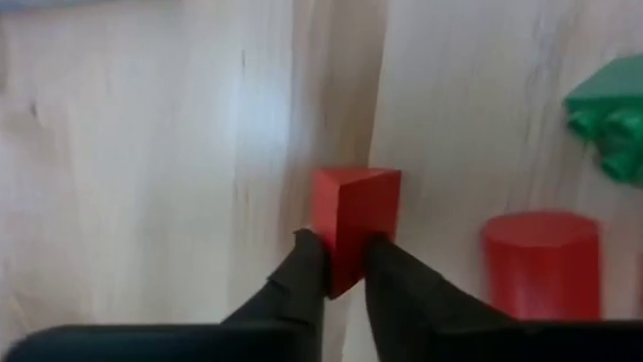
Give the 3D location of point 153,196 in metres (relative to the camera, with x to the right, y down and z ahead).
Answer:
(-0.054, 0.005, 0.118)

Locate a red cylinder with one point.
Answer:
(542, 264)

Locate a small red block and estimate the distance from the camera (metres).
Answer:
(355, 213), 0.098 metres

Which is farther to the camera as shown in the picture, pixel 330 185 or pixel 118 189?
pixel 118 189

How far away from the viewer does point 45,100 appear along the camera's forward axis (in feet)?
0.374

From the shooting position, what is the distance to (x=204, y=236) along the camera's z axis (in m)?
0.120

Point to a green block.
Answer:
(626, 126)

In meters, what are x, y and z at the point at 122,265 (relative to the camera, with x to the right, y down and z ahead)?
(-0.067, 0.029, 0.123)

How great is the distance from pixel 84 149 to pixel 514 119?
0.132 meters

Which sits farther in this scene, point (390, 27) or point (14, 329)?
point (14, 329)

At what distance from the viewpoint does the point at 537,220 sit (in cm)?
11.0

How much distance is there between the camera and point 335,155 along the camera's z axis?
0.373 ft

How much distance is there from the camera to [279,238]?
11.9 cm

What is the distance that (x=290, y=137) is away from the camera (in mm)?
113

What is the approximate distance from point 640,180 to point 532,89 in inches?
1.47

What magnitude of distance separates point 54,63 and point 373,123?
0.100m

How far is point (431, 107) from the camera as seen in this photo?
110 millimetres

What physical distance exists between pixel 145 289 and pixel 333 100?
89 mm

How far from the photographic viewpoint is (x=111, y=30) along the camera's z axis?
11.0 cm
